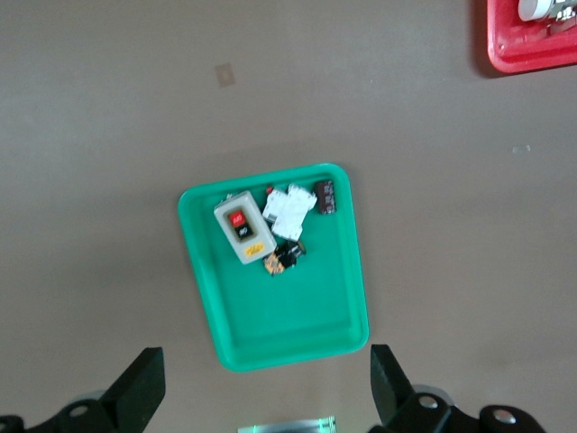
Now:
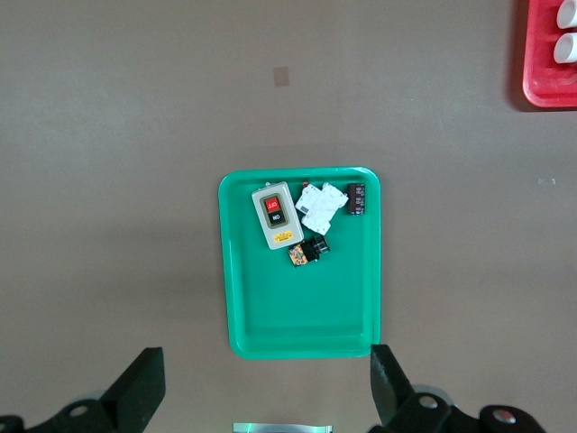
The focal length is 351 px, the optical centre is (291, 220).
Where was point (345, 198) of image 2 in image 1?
[314, 198]
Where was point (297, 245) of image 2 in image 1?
[271, 254]
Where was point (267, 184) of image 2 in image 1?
[228, 196]
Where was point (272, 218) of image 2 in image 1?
[239, 233]
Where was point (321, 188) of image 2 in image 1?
[287, 192]
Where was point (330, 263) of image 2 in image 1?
[308, 265]
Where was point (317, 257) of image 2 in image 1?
[294, 262]
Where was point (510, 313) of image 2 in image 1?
[496, 285]
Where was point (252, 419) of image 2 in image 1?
[255, 422]
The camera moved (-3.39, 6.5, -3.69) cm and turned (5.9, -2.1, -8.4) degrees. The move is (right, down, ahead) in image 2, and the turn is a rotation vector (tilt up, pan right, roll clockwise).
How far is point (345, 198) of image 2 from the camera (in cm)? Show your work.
Same point in image 1: (314, 198)
Lens distortion: small
Without the rotation = (314, 198) rotated by (-5.9, 2.1, 8.4) degrees = (327, 239)
Parallax in y = 239 - 198 = 41 px
Pixels from centre = 239 - 220 = 19 px
Depth = (focal length * move down - pixels from centre * move ahead) / parallax = (351 * 6.5 - 19 * (-3.69)) / 41 = (2281.5 - (-70.11)) / 41 = 2351.61 / 41 = 57.4 cm
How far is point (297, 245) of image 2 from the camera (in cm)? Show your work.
Same point in image 1: (271, 254)
Lens distortion: small
Without the rotation = (271, 254) rotated by (-5.9, 2.1, 8.4) degrees = (276, 288)
Parallax in y = 288 - 245 = 43 px
Pixels from centre = 288 - 220 = 68 px
Depth = (focal length * move down - pixels from centre * move ahead) / parallax = (351 * 6.5 - 68 * (-3.69)) / 43 = (2281.5 - (-250.92)) / 43 = 2532.42 / 43 = 58.9 cm
